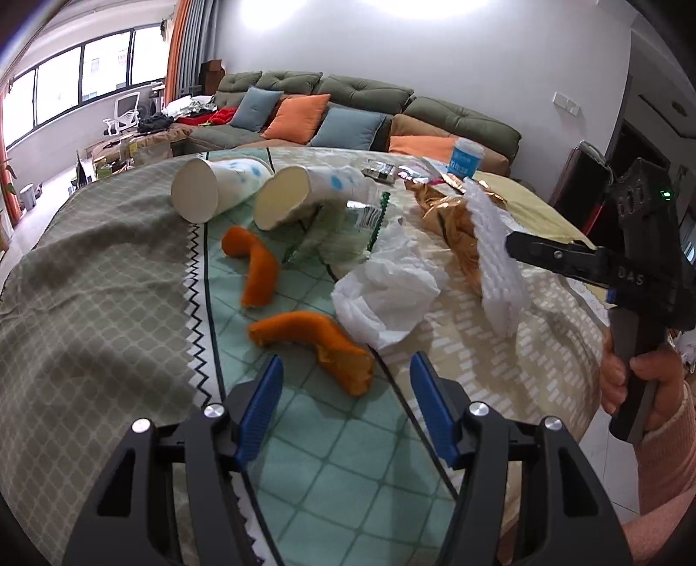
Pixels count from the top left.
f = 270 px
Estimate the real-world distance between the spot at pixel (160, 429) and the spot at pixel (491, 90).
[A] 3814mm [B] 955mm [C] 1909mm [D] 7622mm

[C]

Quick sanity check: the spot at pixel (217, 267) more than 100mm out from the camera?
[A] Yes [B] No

[A]

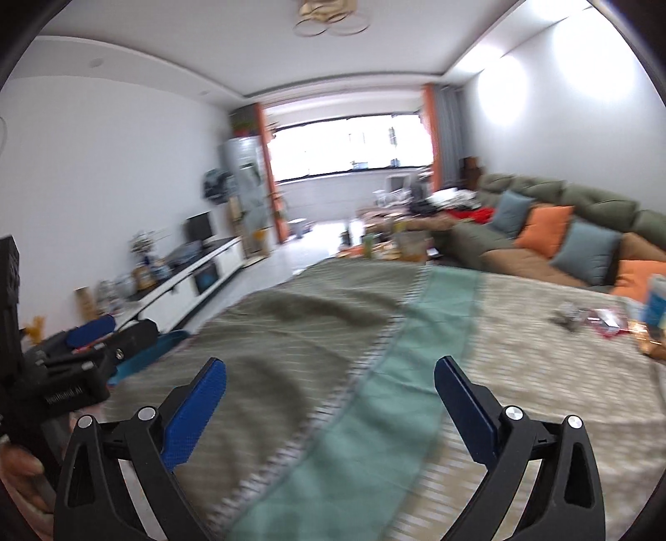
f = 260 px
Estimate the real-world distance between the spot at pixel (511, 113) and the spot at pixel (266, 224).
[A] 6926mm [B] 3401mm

[B]

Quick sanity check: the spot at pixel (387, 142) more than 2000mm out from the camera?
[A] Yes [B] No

[A]

